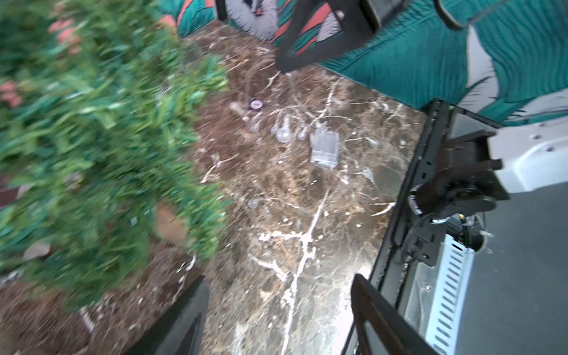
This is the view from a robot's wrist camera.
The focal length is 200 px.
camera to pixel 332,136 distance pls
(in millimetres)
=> 428 millimetres
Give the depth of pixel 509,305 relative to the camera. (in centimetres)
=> 30.4 centimetres
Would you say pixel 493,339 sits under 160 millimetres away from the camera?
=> no
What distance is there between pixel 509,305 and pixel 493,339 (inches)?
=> 2.3 inches
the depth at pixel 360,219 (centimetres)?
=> 36.3 centimetres
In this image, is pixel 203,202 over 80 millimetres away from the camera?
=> yes
